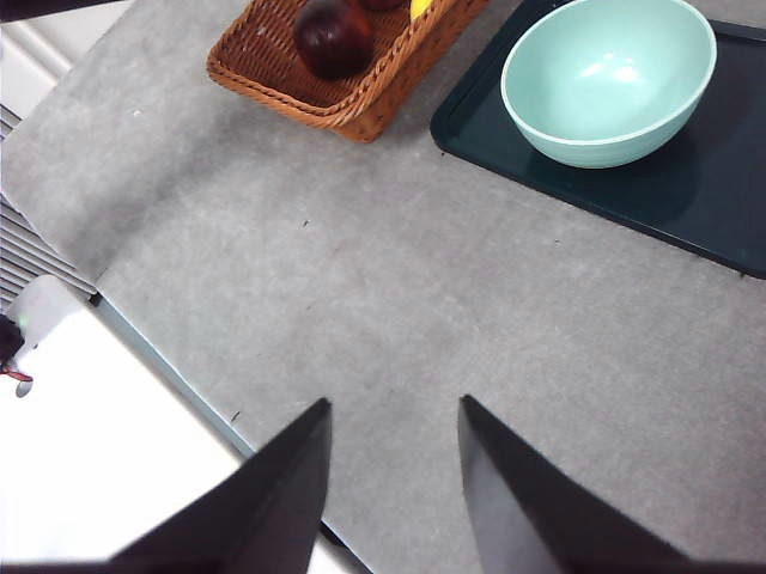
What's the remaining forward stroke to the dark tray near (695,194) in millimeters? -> Approx. 219 mm.
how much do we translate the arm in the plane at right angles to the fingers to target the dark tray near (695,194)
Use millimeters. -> 182 mm right, 5 mm up.
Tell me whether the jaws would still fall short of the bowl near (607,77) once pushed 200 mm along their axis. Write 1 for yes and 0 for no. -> 1
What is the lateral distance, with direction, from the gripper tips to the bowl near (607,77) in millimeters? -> 149 mm right.
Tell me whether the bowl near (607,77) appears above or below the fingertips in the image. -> Above.
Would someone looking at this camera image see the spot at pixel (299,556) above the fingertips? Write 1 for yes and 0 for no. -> 0.
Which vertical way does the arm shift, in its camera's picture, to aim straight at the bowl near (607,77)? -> Up.
